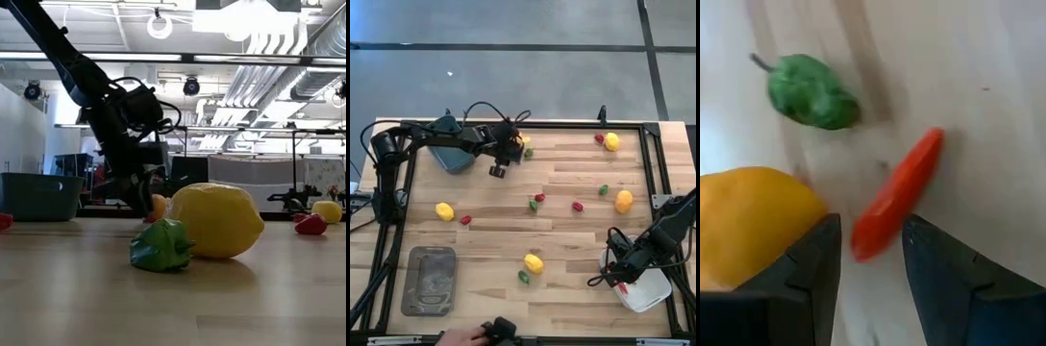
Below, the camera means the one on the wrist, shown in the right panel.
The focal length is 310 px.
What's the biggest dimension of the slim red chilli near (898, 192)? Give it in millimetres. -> Approx. 55 millimetres.
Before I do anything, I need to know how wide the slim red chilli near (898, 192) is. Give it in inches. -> Approx. 0.5 inches.
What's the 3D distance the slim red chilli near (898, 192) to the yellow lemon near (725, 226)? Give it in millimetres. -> Approx. 58 millimetres.
